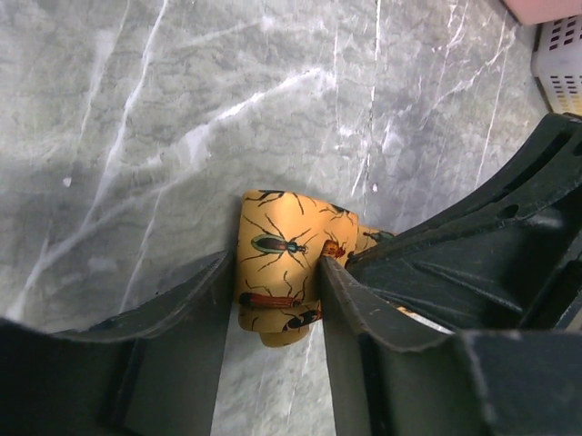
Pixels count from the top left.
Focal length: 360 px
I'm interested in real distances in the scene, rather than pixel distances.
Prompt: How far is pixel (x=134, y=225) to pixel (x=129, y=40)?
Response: Around 6.4 centimetres.

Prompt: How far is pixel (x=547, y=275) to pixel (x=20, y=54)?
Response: Around 19.8 centimetres.

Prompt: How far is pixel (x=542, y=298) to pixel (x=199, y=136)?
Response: Around 15.3 centimetres.

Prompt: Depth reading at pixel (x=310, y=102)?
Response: Around 17.9 centimetres.

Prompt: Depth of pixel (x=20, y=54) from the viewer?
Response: Around 10.2 centimetres.

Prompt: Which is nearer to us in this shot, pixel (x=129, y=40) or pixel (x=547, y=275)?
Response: Pixel (x=129, y=40).

